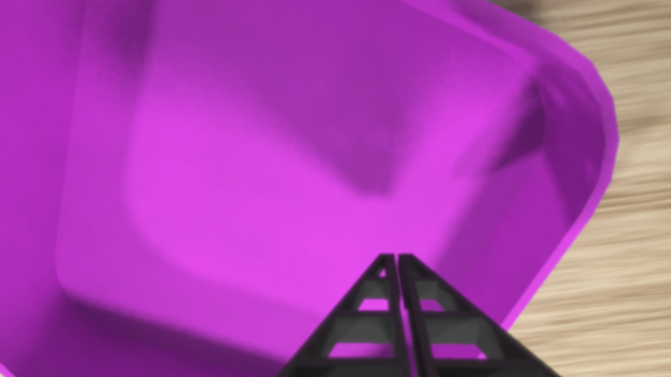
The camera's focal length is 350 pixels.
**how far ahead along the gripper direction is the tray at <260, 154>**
0.020 m

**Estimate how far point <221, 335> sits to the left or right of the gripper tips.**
left by 0.069 m

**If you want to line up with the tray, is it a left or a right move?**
left

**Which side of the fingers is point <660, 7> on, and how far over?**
right by 0.078 m

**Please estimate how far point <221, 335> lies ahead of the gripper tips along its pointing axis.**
0.018 m

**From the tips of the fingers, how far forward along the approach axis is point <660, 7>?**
0.026 m

